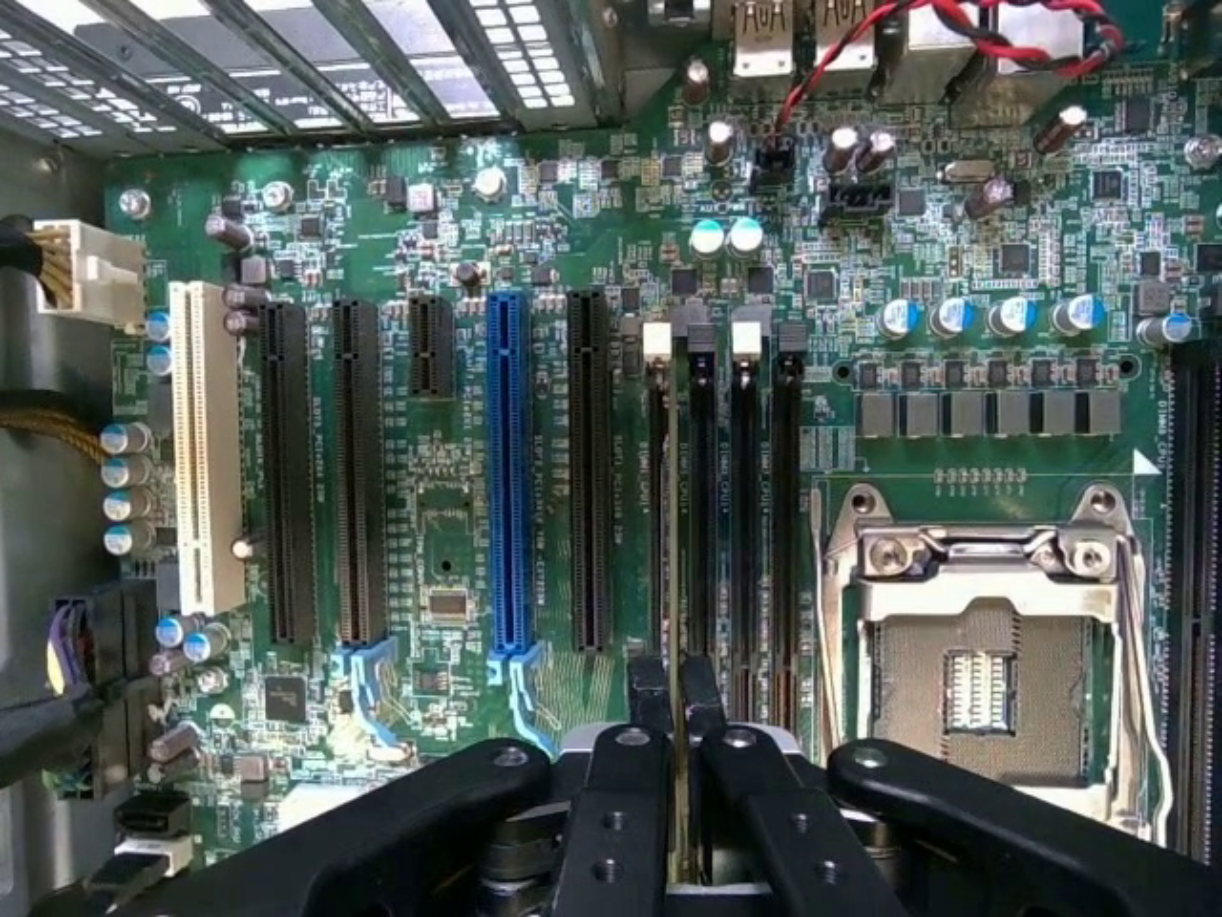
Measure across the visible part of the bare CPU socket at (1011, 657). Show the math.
True size ≈ 7.6 cm
Endpoints: (820, 657), (1138, 657)
Size in pixels = 1138 − 820 = 318 px
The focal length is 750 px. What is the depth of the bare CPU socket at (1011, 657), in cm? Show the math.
Distance from the camera = focal length × true size ÷ size in pixels = 750 × 7.6 ÷ 318 = 17.9 cm
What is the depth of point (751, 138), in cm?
18.5
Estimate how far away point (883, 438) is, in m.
0.185
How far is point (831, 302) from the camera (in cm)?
18.5
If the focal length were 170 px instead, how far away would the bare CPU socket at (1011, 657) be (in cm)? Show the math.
Distance from the camera = focal length × true size ÷ size in pixels = 170 × 7.6 ÷ 318 = 4.1 cm
